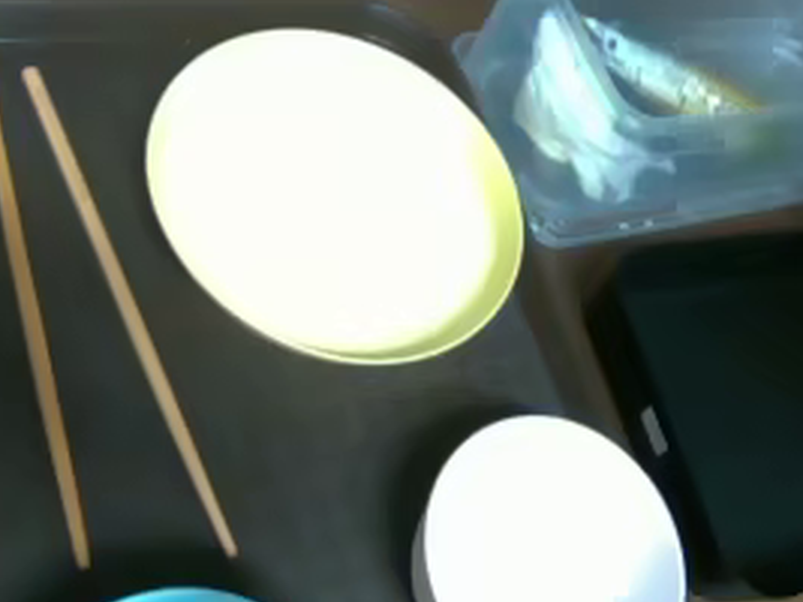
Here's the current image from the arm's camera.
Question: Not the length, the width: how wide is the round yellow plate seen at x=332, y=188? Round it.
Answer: around 18 cm

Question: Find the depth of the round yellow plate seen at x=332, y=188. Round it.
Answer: around 48 cm

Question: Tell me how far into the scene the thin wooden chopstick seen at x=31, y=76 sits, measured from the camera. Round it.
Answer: around 44 cm

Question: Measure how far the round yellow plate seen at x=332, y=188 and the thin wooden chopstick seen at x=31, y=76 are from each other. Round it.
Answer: around 14 cm

